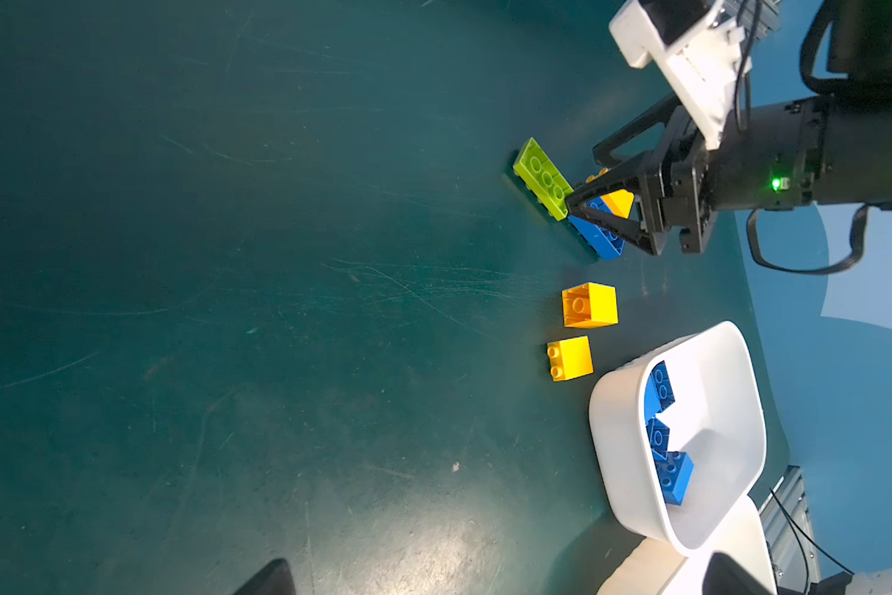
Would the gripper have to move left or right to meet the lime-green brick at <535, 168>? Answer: Right.
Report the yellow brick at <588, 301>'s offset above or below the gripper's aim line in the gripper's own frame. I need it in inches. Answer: Down by 1.8 in.
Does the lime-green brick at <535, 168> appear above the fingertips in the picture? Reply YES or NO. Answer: YES.
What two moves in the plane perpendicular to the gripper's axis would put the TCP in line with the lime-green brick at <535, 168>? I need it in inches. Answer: Right by 1.4 in, up by 2.0 in.
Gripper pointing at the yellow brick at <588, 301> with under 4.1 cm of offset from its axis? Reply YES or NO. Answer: NO.
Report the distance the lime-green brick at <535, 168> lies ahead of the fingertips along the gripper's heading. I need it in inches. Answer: Roughly 12.1 in.
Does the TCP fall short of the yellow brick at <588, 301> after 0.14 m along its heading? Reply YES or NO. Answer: YES.
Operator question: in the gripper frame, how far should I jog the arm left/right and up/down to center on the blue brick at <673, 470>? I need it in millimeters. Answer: Right by 173 mm, down by 199 mm.
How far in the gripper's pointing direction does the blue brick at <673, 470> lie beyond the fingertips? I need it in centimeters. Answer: Roughly 23.5 cm.
